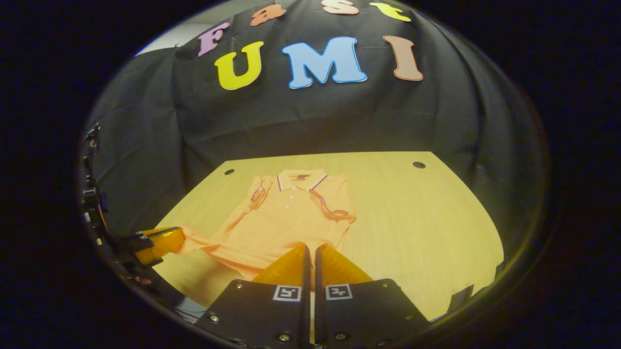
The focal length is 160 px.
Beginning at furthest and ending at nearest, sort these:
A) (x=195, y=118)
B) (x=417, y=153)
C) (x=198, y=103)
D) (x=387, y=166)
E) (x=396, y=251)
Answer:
(x=195, y=118) > (x=198, y=103) > (x=417, y=153) > (x=387, y=166) > (x=396, y=251)

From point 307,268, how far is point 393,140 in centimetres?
70.0

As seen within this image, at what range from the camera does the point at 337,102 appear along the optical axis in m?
0.579

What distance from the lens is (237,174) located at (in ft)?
2.043

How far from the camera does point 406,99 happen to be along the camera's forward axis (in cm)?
49.1

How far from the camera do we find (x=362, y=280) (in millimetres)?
75

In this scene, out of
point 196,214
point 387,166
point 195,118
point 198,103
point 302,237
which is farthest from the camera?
point 195,118

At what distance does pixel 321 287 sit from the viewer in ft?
0.236

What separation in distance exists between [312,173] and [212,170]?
2.422ft

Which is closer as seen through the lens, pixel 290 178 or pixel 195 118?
pixel 290 178

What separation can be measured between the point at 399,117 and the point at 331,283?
28.17 inches

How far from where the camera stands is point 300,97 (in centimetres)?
59.5

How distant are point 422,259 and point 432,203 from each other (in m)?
0.187

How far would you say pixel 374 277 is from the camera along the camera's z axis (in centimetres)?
20.4

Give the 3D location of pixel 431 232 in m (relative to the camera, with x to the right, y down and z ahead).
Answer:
(0.270, 0.136, 0.248)

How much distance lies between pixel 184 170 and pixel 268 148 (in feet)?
2.235

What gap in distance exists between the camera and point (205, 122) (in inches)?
28.77

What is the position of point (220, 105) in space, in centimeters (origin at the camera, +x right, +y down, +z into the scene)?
(-50.2, -45.9, 66.0)

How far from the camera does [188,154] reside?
800 millimetres

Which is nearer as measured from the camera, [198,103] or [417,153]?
[417,153]

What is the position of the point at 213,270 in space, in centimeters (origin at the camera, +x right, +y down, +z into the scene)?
(-20.5, 21.9, 22.1)

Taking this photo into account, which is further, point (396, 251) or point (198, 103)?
point (198, 103)

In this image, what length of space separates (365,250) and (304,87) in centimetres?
69.7
